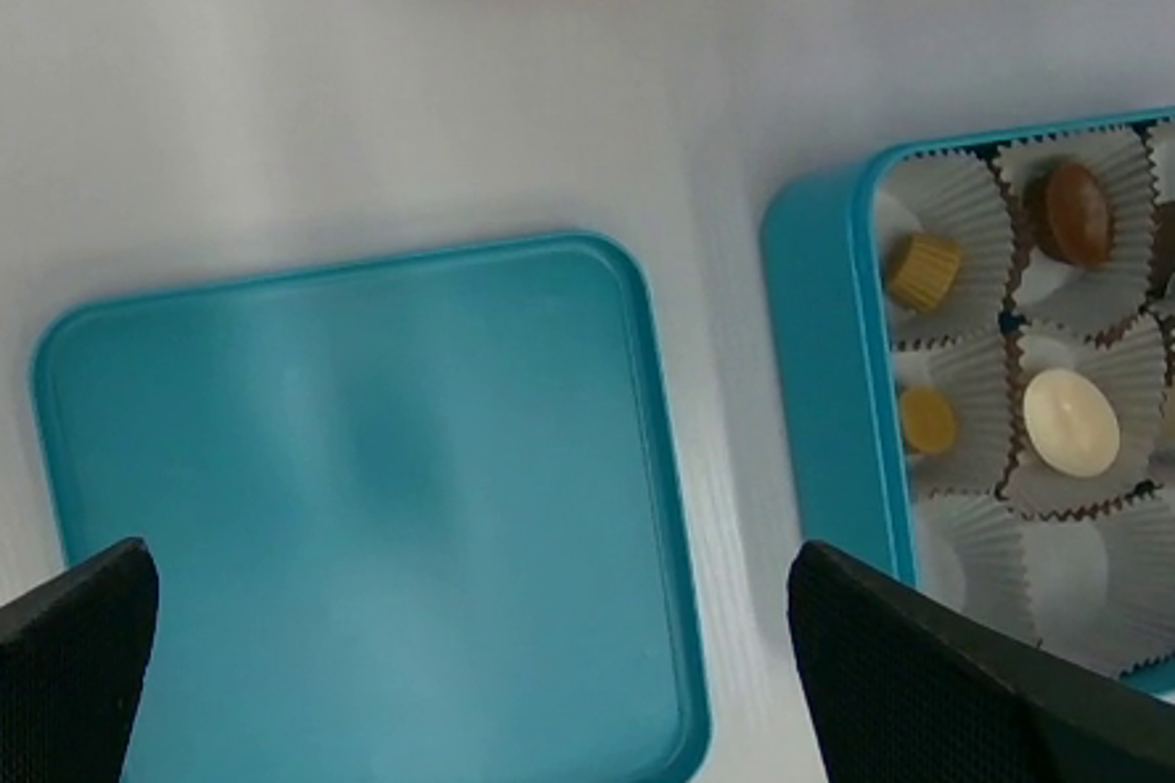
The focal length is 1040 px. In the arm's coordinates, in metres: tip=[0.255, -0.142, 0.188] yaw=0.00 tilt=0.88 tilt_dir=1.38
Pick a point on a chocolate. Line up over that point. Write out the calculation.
Chocolate: at (1065, 205)
Going straight down, the gripper lands at: (350, 494)
Error right in the image ≈ 0.238 m
Error up in the image ≈ 0.096 m
Image right, in the arm's axes = (cos(yaw), sin(yaw)) = (cos(0.00), sin(0.00)) = (1.000, 0.000)
Image up, in the arm's axes = (-sin(yaw), cos(yaw)) = (0.000, 1.000)
Move = error right × image right + error up × image up = 0.238 × (1.000, 0.000) + 0.096 × (0.000, 1.000) = (0.238, 0.096) m
Target = tip + move = (0.255, -0.142) + (0.238, 0.096) = (0.493, -0.046) m
Length of the move = √(0.238² + 0.096²) = 0.257 m
Lined up before moving (within 0.02 m)? 0.257 ≥ 0.02, so no
